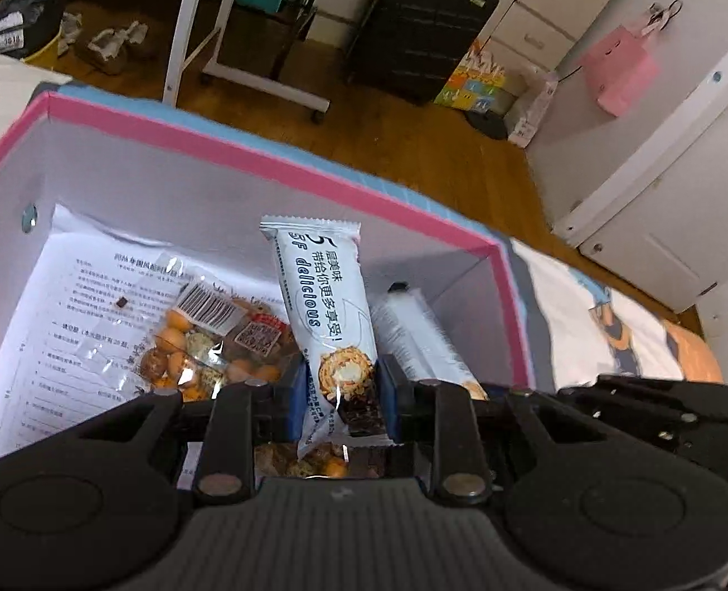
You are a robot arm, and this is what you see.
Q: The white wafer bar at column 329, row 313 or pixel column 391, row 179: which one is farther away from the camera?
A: Pixel column 391, row 179
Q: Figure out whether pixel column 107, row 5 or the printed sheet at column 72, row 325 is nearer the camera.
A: The printed sheet at column 72, row 325
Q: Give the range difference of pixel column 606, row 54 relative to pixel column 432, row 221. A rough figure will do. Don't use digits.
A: Eighty-four centimetres
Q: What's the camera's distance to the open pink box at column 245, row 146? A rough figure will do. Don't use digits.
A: Twenty centimetres
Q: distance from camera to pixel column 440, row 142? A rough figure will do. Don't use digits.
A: One hundred thirty-two centimetres
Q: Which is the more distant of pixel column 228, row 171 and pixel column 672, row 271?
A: Pixel column 672, row 271
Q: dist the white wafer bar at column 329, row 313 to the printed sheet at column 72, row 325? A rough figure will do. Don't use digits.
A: Seventeen centimetres
